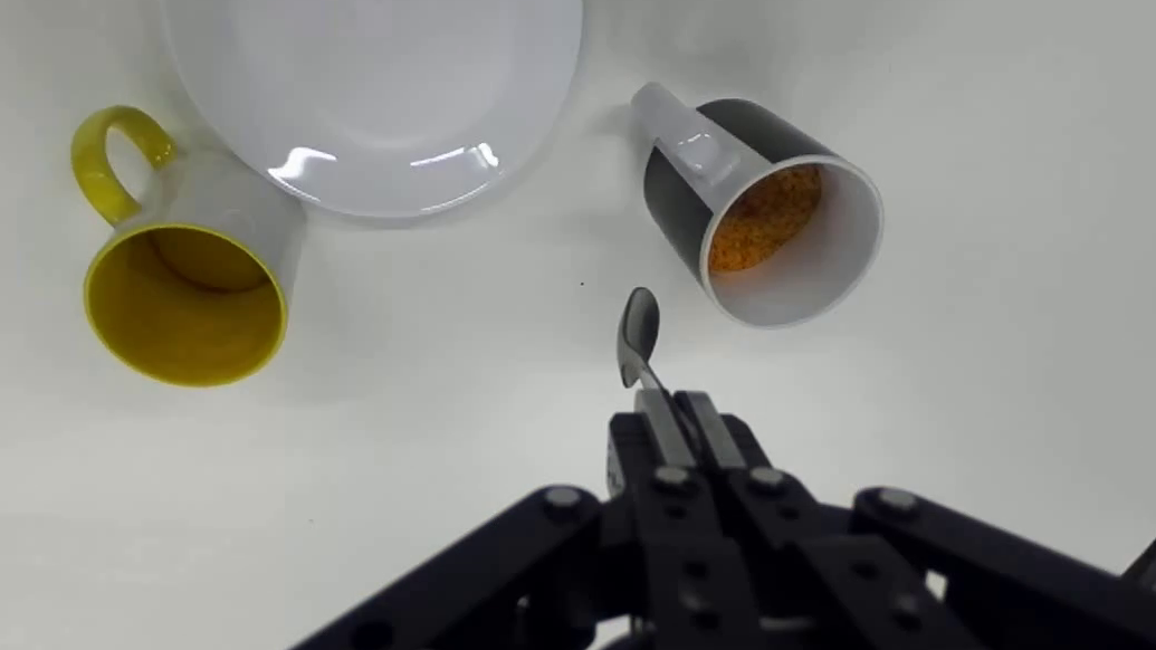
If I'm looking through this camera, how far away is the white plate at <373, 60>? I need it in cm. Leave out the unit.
37.3
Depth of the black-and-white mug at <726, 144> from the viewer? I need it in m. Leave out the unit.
0.347
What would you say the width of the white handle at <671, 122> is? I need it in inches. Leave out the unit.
0.9
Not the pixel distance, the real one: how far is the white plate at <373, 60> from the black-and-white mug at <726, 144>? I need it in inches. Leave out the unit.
6.8
